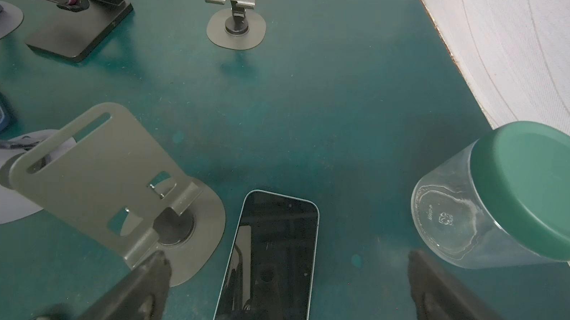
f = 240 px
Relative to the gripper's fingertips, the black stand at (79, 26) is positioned 0.266 m to the left, 0.054 m up and 0.276 m forward.
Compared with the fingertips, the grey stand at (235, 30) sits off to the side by 0.070 m to the left.
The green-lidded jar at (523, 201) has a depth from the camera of 0.142 m.
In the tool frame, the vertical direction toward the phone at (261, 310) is down.
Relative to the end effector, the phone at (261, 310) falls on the left.
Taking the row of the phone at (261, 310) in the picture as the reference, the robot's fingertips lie above it.
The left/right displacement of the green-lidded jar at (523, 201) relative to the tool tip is 0.139 m to the right.
